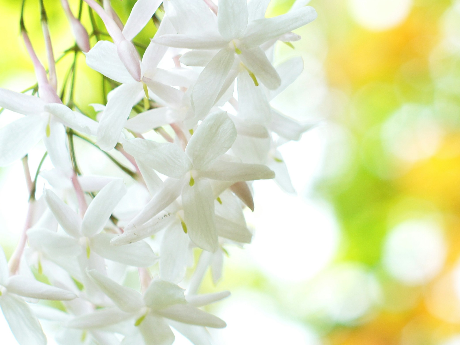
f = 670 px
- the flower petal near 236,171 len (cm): 1.1
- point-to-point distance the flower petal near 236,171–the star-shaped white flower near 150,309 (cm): 2.6
